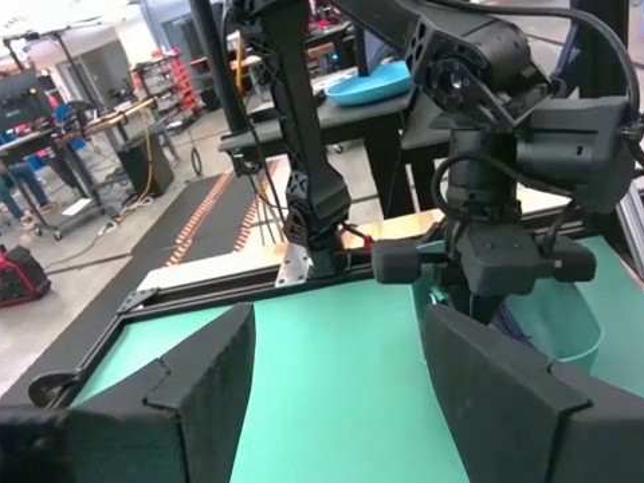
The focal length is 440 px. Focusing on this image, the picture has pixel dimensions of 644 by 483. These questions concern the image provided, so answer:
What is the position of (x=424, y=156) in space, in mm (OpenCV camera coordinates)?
(241, -201, 1040)

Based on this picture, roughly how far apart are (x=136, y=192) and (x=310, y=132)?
470.7 cm

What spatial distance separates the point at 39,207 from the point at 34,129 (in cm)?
98.4

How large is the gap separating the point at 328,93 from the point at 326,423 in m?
0.709

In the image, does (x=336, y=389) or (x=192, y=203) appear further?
(x=192, y=203)

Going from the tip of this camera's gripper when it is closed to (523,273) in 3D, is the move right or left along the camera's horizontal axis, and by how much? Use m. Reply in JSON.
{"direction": "right", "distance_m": 0.151}

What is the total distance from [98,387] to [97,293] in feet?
9.166

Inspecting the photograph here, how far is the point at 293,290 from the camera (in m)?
0.698

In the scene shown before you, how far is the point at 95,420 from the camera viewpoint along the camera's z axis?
0.035 meters

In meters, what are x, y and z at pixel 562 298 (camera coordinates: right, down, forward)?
(0.237, 0.056, 0.437)

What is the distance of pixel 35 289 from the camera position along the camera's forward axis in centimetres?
330.5

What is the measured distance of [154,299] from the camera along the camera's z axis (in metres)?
0.784

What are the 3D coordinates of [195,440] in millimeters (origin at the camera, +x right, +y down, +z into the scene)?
(-18, 28, 60)

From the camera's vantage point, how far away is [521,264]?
340 millimetres

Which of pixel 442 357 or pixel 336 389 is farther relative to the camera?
pixel 336 389

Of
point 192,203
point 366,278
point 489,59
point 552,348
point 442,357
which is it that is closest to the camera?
point 442,357

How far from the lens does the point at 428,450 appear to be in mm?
408

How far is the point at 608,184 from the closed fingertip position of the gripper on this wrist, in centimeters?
28.4

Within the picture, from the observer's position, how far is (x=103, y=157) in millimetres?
5119

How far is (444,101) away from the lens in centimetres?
35.1

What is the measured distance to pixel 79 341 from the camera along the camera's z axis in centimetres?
255.2

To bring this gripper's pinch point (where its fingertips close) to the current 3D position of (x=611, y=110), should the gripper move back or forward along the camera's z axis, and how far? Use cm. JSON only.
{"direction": "forward", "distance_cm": 19.2}

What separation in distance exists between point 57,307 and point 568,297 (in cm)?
344.3

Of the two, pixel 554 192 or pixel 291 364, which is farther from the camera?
pixel 291 364

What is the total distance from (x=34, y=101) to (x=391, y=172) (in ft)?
14.973

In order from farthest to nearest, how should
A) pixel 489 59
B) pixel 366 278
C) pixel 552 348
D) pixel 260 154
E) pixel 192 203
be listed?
pixel 192 203
pixel 260 154
pixel 366 278
pixel 552 348
pixel 489 59

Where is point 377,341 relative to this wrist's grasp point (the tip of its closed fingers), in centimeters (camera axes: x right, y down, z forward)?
(6.5, 10.7, 44.6)
